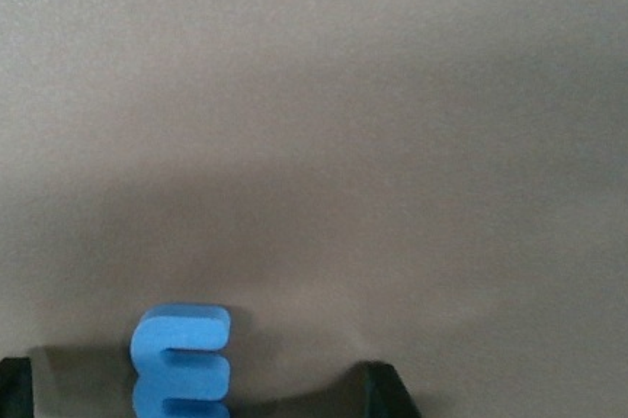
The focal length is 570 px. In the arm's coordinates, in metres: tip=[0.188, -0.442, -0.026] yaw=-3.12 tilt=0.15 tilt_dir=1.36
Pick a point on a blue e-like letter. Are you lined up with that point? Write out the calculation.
Blue e-like letter: pixel (182, 385)
Spot straight below the gripper: (198, 390)
Offset right in the picture ≈ -0.002 m
Offset up in the picture ≈ 0.016 m
Picture right, in the arm's axes = (cos(yaw), sin(yaw)) = (cos(-3.12), sin(-3.12)) = (-1.000, -0.022)
Picture up, in the arm's axes = (-sin(yaw), cos(yaw)) = (0.022, -1.000)
Move = offset right × picture right + offset up × picture up = -0.002 × (-1.000, -0.022) + 0.016 × (0.022, -1.000) = (0.002, -0.016) m
New position = tip + move = (0.188, -0.442) + (0.002, -0.016) = (0.190, -0.458) m
Length of the move = √(0.002² + (-0.016)²) = 0.016 m
Lined up (within 0.02 m)? 0.016 < 0.02, so yes
